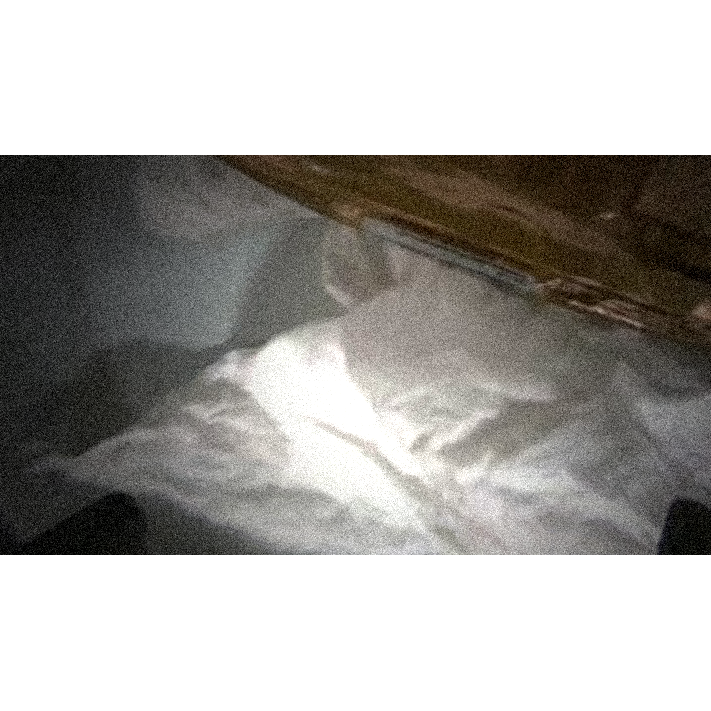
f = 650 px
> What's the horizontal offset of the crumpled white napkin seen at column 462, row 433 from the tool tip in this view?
right by 0.012 m
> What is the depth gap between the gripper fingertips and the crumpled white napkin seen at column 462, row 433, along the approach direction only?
approx. 0.028 m
